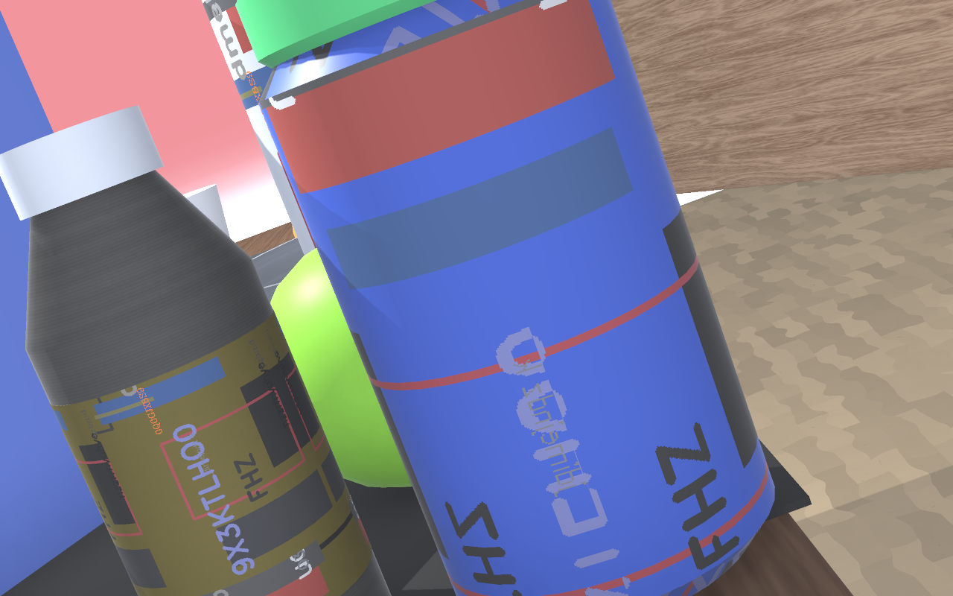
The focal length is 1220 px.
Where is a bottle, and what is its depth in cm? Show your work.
Pixel: (176, 379)
Edge pixels: (62, 430), (285, 337)
Apparent size = √((285 - 62)² + (430 - 337)²) = 242 px
Physical size ≈ 4.7 cm
Depth = focal length · physical size / apparent size = 1220 · 4.7 / 242 = 23.7 cm
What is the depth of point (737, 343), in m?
2.990
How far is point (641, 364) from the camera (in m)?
0.213
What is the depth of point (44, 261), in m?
0.234
